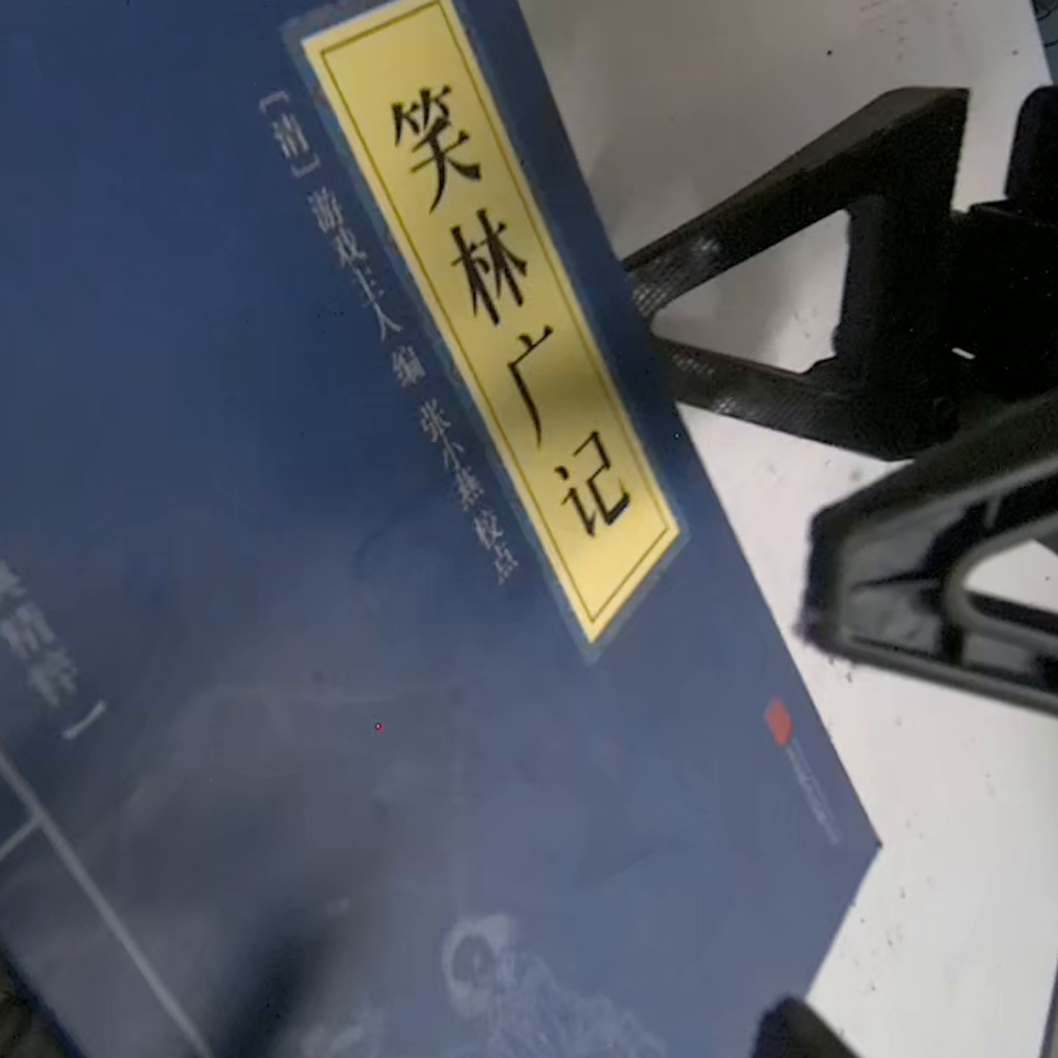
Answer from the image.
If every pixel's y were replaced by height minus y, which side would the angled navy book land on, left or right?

left

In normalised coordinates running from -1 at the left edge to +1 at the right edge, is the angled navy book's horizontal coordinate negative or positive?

negative

